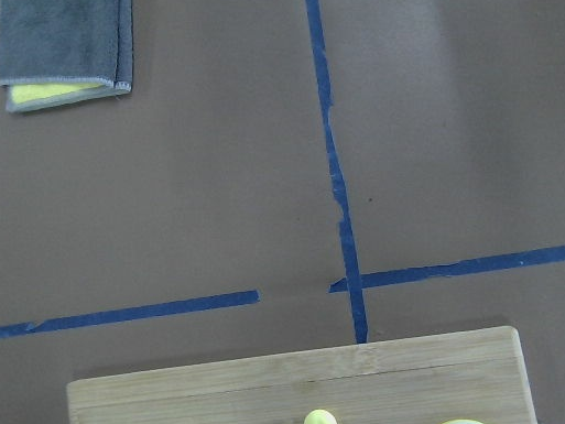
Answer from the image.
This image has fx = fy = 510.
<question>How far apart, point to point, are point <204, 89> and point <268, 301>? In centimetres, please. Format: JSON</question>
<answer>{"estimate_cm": 18}</answer>
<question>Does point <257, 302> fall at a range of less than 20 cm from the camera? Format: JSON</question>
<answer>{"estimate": false}</answer>
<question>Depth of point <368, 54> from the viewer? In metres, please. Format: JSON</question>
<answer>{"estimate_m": 0.38}</answer>
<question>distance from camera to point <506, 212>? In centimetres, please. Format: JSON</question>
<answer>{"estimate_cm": 35}</answer>
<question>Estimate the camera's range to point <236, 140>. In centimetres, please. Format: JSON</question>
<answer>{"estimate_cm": 40}</answer>
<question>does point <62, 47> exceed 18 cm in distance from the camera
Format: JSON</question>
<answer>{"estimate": true}</answer>
